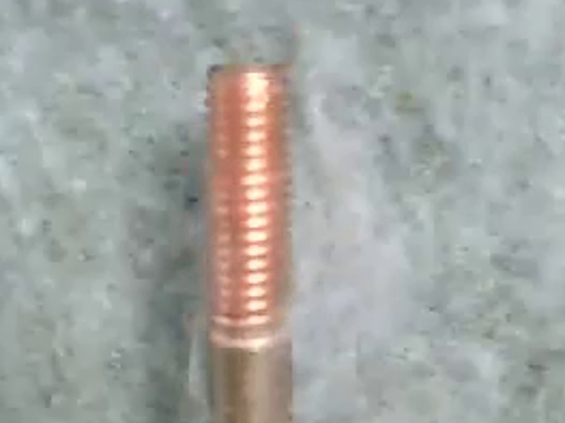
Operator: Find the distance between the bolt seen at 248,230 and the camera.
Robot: Somewhere near 4.3 inches.
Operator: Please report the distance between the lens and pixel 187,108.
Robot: Around 5.4 inches.
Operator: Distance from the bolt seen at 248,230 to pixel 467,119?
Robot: It's about 1.6 inches.
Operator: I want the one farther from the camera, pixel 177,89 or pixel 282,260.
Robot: Looks like pixel 177,89.
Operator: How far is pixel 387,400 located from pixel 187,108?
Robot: Around 2.1 inches, point to point.
